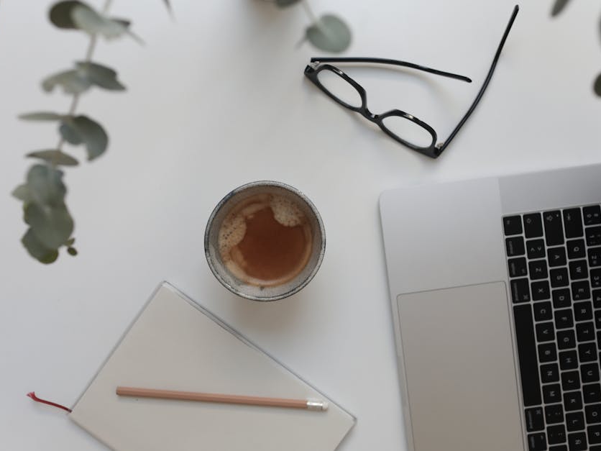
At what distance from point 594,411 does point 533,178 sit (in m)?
0.31

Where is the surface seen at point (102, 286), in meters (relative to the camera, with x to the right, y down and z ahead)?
(-0.27, 0.08, 0.79)

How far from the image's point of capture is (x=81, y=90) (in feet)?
1.41

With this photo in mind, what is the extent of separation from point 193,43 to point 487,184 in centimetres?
43

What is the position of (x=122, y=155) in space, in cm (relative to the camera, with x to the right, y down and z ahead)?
(-24, -9, 79)

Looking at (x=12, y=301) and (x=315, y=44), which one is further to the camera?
(x=12, y=301)

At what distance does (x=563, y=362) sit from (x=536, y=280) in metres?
0.11

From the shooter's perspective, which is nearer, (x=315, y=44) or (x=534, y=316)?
(x=315, y=44)

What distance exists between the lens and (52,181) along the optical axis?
0.46 meters

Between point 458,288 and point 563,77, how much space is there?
0.32 m

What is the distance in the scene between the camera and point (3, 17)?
78 cm

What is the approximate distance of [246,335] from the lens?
788 millimetres

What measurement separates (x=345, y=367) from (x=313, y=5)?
0.48 meters

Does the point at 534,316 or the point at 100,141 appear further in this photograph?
the point at 534,316

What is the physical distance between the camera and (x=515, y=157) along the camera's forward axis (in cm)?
79

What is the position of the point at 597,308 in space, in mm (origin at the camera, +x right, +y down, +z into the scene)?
(384, 107, 768)

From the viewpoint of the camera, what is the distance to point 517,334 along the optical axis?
0.77m

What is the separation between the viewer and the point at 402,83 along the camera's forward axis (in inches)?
31.1

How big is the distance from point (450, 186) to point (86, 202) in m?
0.48

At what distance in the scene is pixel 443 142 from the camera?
0.79m

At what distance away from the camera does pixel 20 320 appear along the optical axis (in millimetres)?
796
